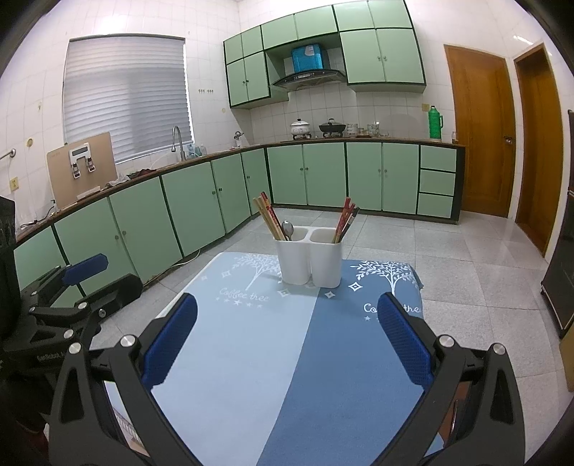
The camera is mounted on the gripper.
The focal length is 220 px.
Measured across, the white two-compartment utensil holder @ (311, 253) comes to 14.4 cm.
